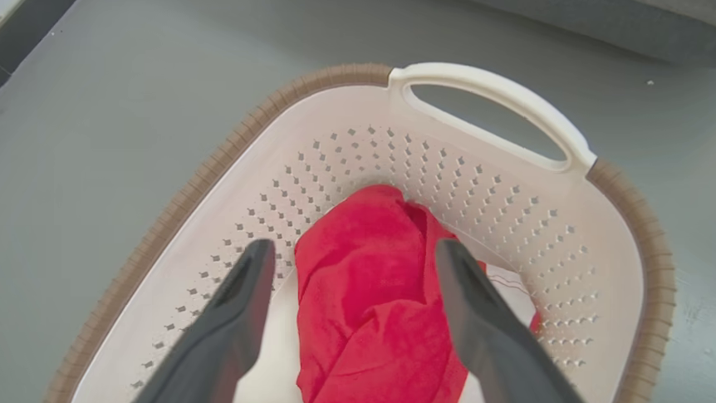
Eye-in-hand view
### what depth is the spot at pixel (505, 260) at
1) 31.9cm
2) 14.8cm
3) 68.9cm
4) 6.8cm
1) 31.9cm

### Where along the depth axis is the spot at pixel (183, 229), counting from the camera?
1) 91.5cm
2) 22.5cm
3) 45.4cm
2) 22.5cm

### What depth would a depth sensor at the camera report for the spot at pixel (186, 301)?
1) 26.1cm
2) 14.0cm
1) 26.1cm

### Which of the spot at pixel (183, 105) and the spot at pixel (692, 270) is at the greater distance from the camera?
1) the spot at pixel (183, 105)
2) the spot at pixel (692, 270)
1) the spot at pixel (183, 105)

